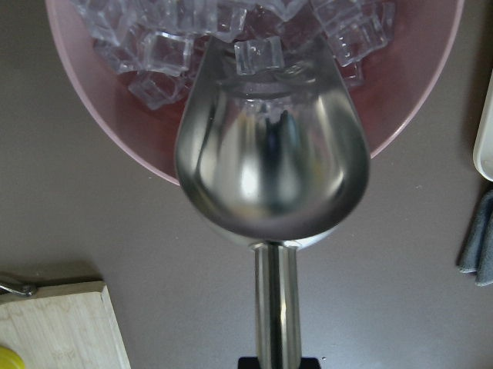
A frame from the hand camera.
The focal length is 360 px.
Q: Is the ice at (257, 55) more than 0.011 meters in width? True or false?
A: True.
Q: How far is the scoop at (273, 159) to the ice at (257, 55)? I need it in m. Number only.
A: 0.059
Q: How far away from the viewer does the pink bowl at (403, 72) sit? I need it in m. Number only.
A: 0.207
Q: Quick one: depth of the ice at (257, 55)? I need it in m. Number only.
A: 0.162
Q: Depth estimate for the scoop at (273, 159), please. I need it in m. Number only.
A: 0.131
